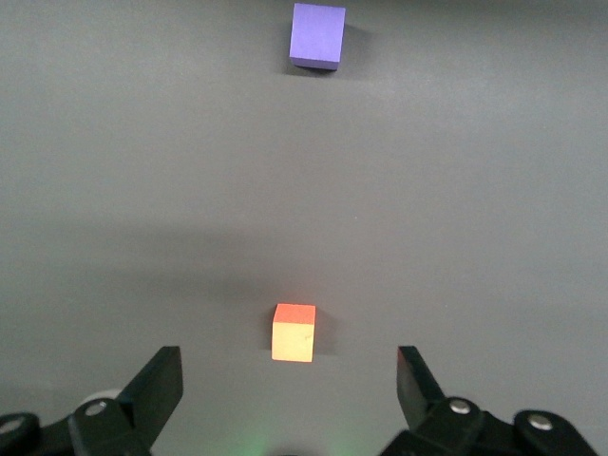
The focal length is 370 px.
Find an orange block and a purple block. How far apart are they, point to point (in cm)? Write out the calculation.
Orange block: pixel (293, 332), depth ~ 53.8 cm
Purple block: pixel (316, 36), depth ~ 44.1 cm
Gap in the image plane ~ 38.6 cm
Depth gap = 53.8 - 44.1 = 9.7 cm
Total distance = sqrt(gap in the image plane**2 + depth gap**2) = sqrt(38.6**2 + 9.7**2) = 39.8 cm
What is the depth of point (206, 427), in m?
0.653
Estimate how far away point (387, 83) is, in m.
0.503
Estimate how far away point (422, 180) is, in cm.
53.3
